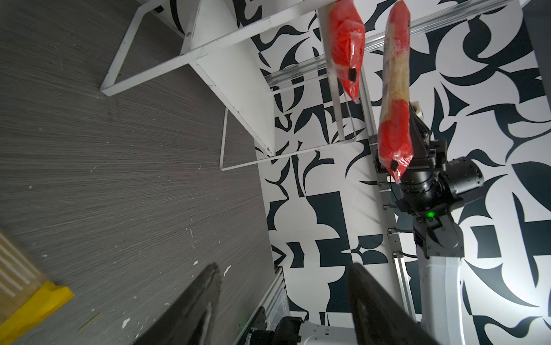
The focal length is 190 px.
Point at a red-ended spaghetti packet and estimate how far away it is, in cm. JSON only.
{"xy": [347, 29], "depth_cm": 18.3}
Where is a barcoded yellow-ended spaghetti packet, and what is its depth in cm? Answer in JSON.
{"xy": [54, 293], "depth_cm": 20.0}
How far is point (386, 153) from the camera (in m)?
0.231
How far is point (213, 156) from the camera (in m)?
0.513
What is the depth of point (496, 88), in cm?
60.5
